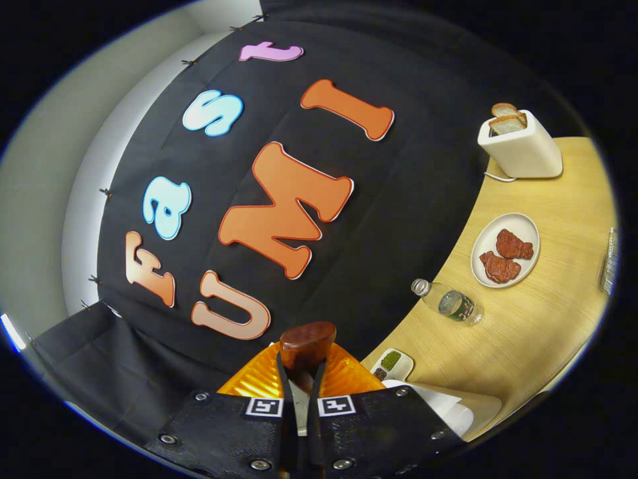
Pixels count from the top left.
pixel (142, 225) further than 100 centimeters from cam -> No
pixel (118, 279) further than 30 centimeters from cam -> Yes
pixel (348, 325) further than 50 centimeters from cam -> Yes
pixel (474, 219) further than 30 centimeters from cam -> Yes
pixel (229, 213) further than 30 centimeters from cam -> Yes
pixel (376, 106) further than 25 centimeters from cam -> Yes
